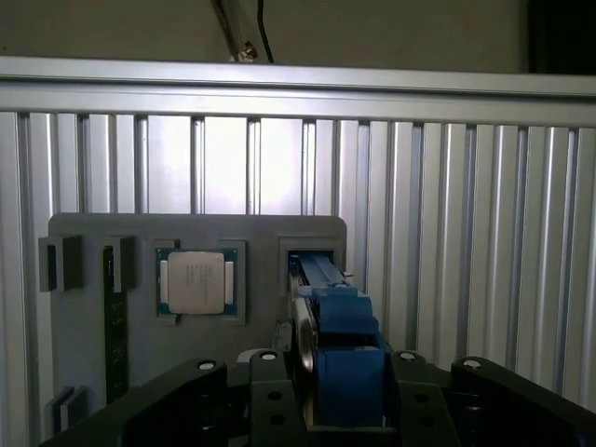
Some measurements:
farther item, the blue-framed disk at <335, 321> vs the square silver chip at <196, 282>	the square silver chip
closer to camera (the surface at <75, 19> vs the green memory stick at <115, 316>)	the green memory stick at <115, 316>
lens-to-surface at <247, 201> distance	26.6 cm
the surface at <480, 194> depth	27.7 cm
depth reading for the surface at <153, 33>	77.1 cm
range to the surface at <41, 219>	25.8 cm
